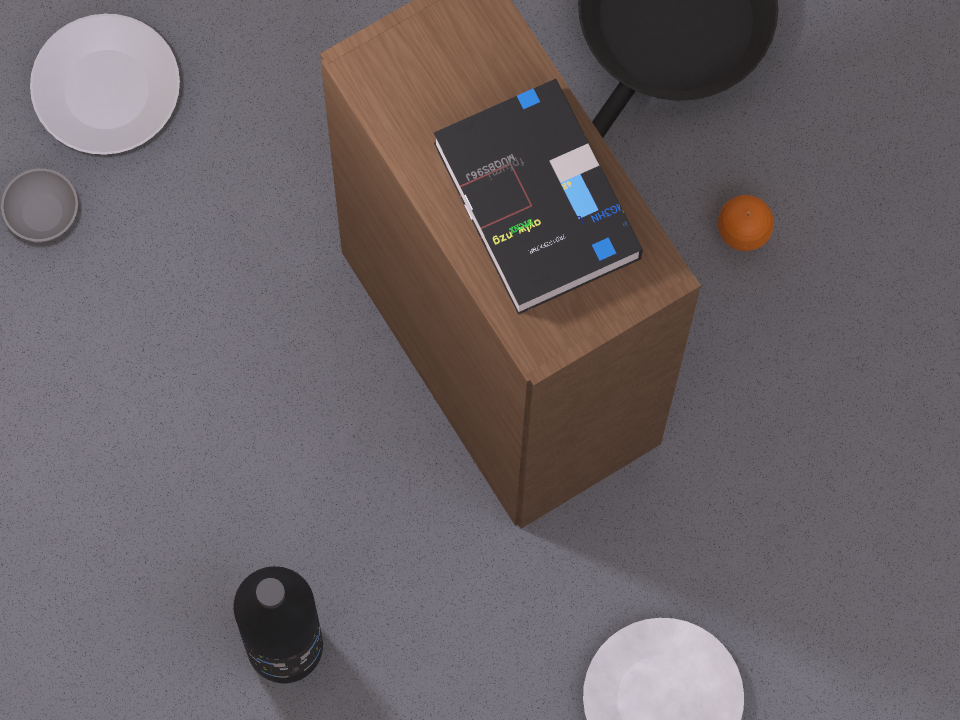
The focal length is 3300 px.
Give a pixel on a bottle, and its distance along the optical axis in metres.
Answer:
(279, 624), 3.520 metres

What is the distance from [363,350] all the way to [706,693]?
0.57m

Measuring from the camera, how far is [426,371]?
12.459 feet

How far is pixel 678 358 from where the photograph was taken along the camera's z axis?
347.3 centimetres

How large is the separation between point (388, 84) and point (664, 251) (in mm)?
323

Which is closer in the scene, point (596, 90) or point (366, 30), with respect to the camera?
point (366, 30)

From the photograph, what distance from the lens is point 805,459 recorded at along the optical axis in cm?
384.5

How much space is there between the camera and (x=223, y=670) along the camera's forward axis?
12.379 feet

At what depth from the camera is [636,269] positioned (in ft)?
10.60

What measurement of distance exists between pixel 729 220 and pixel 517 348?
720mm

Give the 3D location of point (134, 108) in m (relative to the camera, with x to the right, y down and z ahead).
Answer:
(-0.414, -0.301, 3.949)

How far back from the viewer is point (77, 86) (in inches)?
155.74

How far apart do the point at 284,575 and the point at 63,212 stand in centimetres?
61.9

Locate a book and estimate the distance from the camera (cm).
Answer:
(537, 196), 321.6 cm

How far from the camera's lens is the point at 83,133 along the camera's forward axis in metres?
3.93

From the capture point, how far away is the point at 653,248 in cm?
323.7

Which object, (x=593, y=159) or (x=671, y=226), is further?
(x=671, y=226)

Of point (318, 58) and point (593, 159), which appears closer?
point (593, 159)

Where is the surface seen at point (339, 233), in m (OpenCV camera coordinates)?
(-0.167, -0.150, 3.913)
